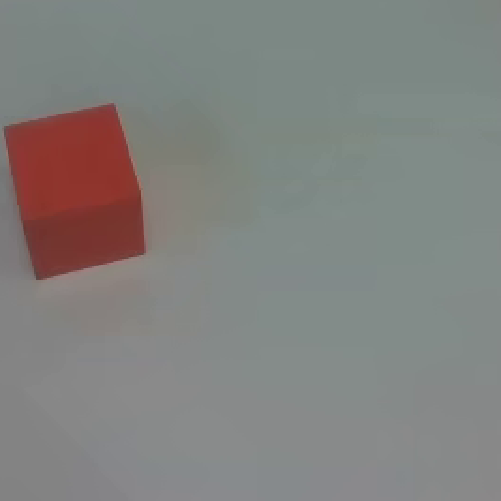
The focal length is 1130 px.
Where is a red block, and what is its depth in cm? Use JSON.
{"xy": [72, 162], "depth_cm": 38.6}
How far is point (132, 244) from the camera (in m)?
0.403
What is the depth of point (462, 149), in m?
0.444
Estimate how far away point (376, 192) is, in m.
0.430
